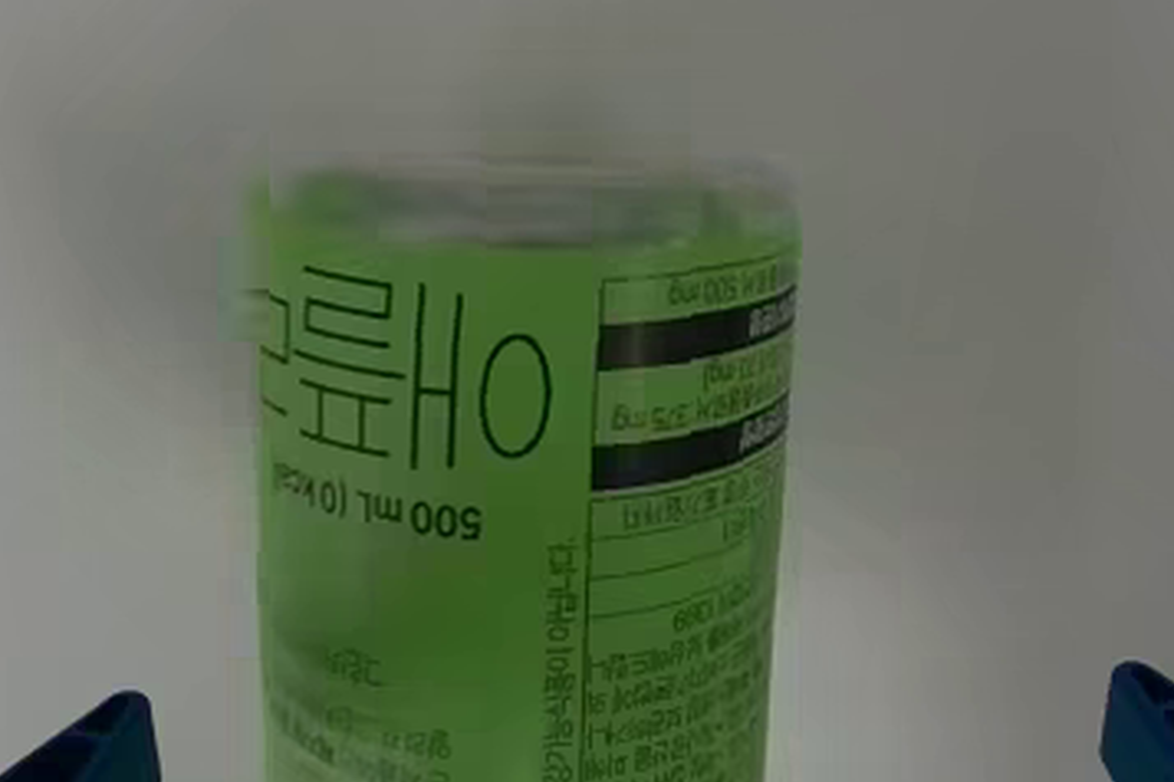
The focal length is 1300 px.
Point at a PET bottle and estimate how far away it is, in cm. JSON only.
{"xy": [508, 770], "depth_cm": 13.3}
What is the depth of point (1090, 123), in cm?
17.8
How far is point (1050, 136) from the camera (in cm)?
17.8
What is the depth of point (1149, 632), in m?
0.192
